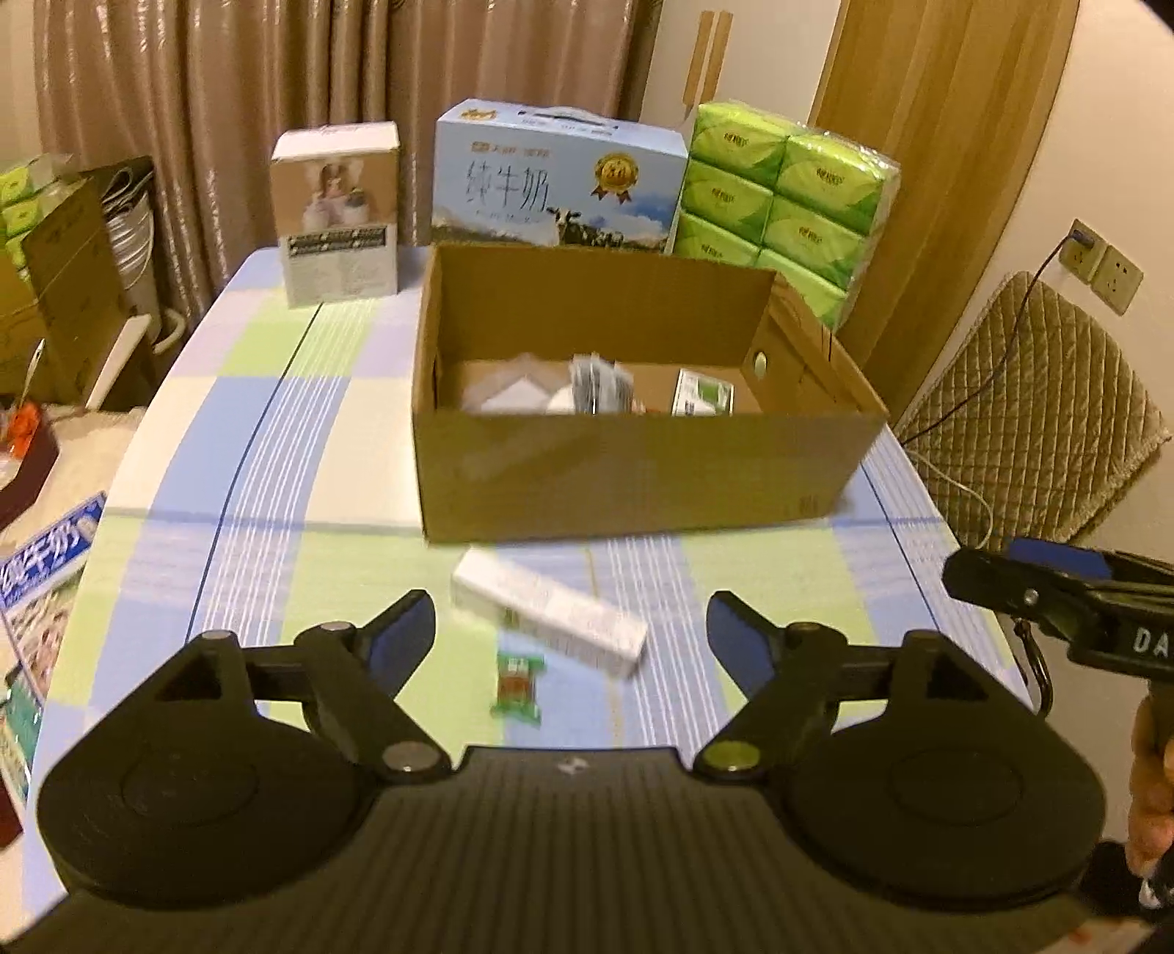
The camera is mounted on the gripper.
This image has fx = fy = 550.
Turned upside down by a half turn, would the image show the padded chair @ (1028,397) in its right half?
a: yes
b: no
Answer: b
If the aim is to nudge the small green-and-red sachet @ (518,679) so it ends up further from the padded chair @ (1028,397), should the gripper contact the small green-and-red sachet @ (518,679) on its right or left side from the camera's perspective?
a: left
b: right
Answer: b
